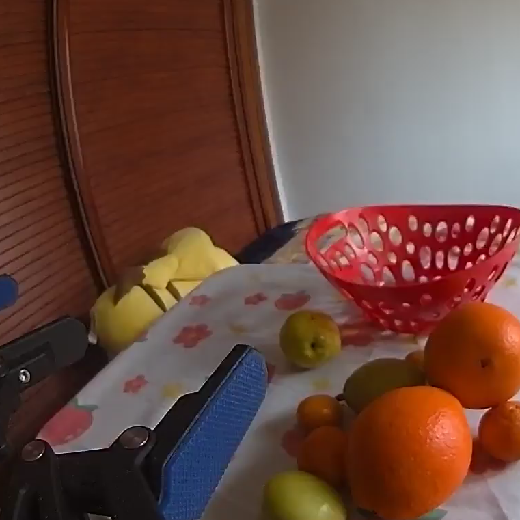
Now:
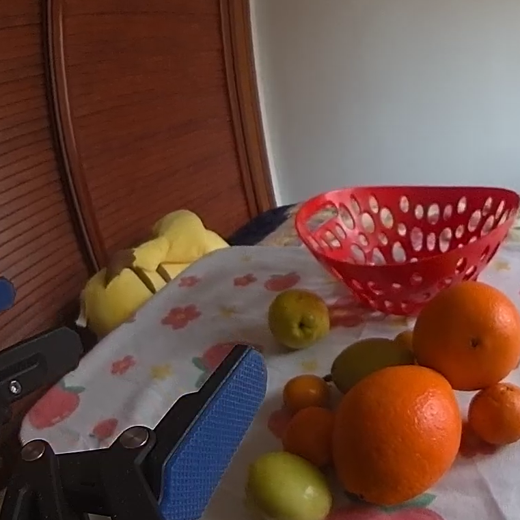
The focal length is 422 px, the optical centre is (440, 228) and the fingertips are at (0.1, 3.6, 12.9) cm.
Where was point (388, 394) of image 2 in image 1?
[400, 415]
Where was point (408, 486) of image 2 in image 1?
[421, 503]
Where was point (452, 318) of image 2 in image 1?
[462, 338]
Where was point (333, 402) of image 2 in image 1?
[345, 421]
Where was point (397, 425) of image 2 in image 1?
[409, 444]
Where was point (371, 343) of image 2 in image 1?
[382, 363]
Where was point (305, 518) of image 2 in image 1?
out of view
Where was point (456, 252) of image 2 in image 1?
[464, 271]
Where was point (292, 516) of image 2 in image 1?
out of view
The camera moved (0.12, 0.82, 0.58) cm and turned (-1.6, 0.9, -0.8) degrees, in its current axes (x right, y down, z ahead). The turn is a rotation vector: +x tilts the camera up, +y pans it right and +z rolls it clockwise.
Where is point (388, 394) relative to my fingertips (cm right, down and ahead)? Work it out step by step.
In image 1: (400, 415)
Lens distortion: too large to triangulate
Estimated depth: about 22.4 cm
Right of the camera: about -2.9 cm
Down from the camera: about 9.4 cm
Offset = (right, down, depth) - fingertips = (-2.9, 9.4, 22.4) - (0.1, 3.6, 12.9) = (-3.0, 5.8, 9.5) cm
Would closing now pinch that exact spot? no
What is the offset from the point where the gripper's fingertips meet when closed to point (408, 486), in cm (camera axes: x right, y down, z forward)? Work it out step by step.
In image 1: (421, 503)
Lens distortion: too large to triangulate
Estimated depth: about 20.3 cm
Right of the camera: about -1.7 cm
Down from the camera: about 14.5 cm
Offset = (right, down, depth) - fingertips = (-1.7, 14.5, 20.3) - (0.1, 3.6, 12.9) = (-1.8, 10.9, 7.4) cm
Would closing now pinch that exact spot? no
